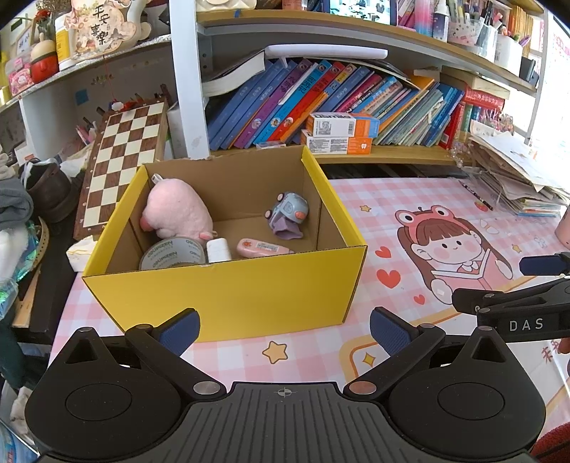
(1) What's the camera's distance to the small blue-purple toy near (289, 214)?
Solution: 14.0 inches.
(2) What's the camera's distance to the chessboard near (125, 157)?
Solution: 15.0 inches.
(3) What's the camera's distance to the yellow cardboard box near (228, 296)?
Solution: 8.4 inches.
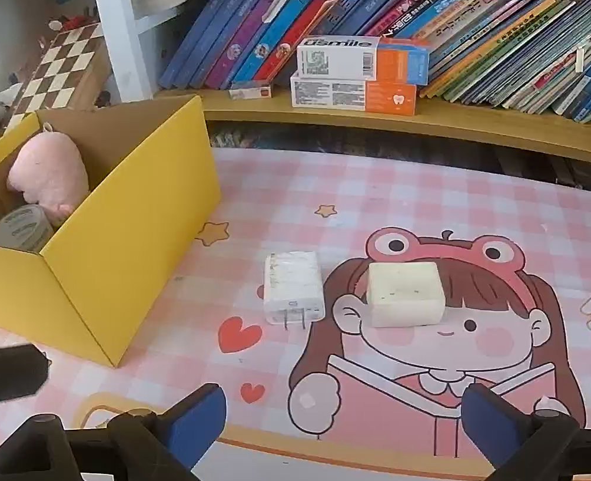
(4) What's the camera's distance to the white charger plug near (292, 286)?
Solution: 12.5 inches.
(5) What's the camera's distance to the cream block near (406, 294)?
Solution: 11.8 inches.
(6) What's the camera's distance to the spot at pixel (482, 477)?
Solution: 8.6 inches.
